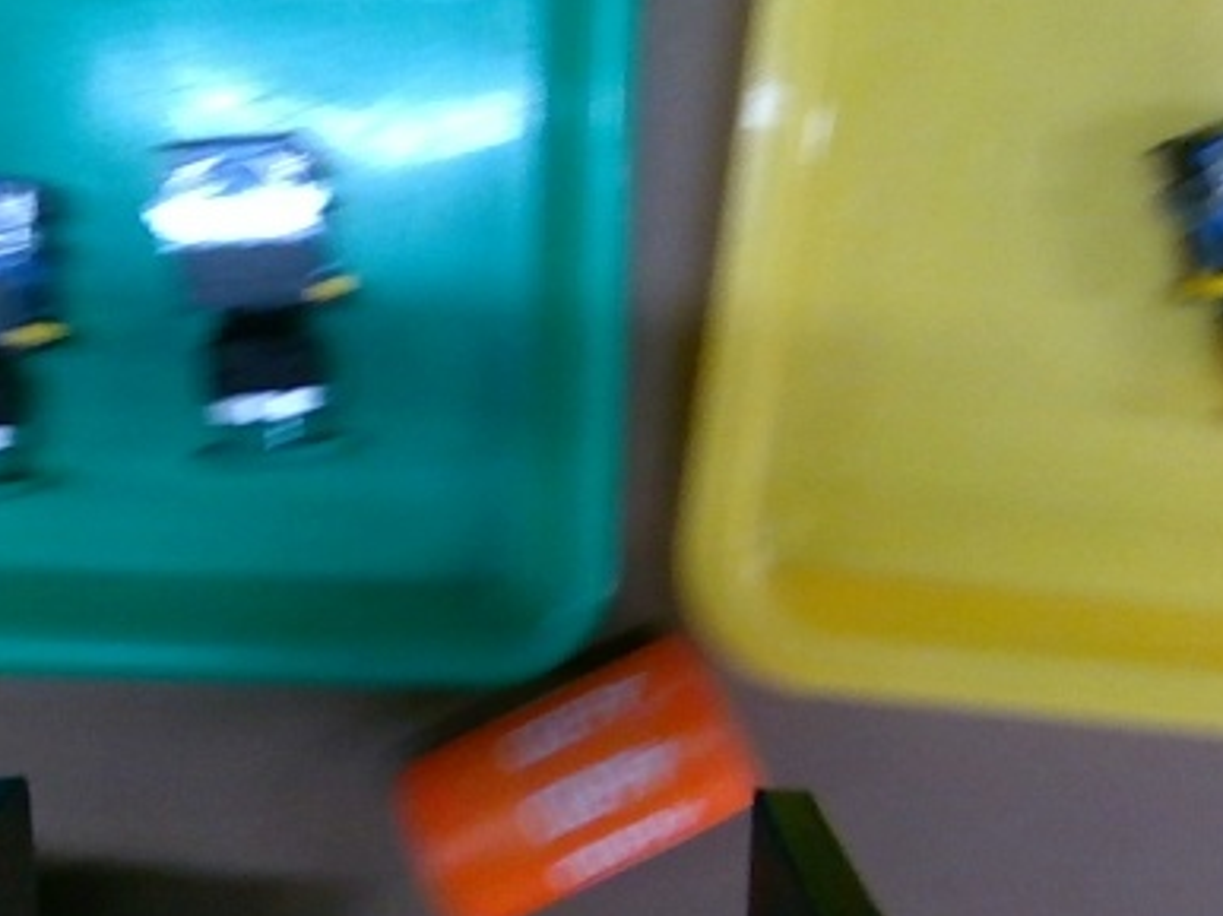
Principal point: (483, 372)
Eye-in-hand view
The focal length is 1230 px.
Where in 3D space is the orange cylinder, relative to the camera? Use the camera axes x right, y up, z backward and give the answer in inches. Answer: (0.9, -3.9, -11.6)
